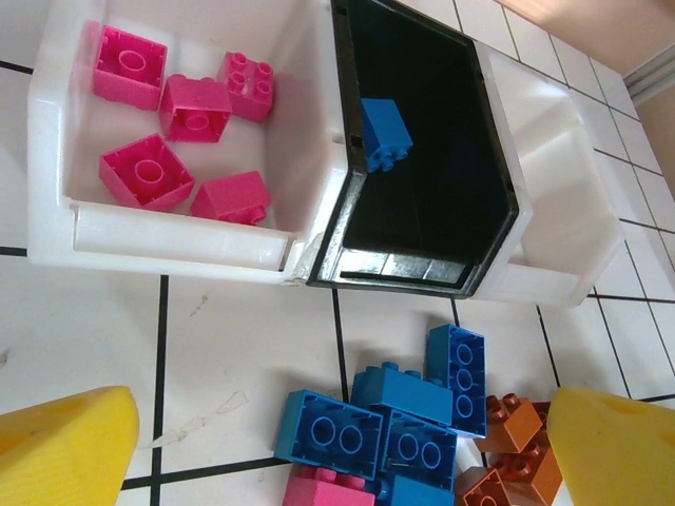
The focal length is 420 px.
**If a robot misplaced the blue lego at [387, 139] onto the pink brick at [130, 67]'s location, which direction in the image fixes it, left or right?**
right

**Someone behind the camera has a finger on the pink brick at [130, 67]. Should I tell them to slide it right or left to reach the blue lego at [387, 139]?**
right

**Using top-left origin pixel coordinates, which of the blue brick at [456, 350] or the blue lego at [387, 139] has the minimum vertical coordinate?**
the blue lego

